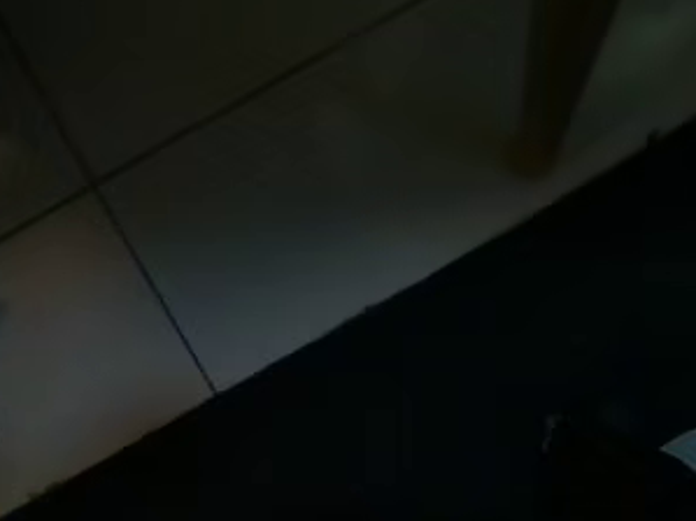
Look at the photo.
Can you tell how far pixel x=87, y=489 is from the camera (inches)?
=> 21.3
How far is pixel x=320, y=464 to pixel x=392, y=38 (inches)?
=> 10.6
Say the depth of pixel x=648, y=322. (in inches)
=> 23.1
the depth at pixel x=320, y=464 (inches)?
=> 22.0
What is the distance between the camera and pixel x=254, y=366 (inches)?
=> 22.5
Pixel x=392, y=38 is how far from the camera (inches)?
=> 24.3
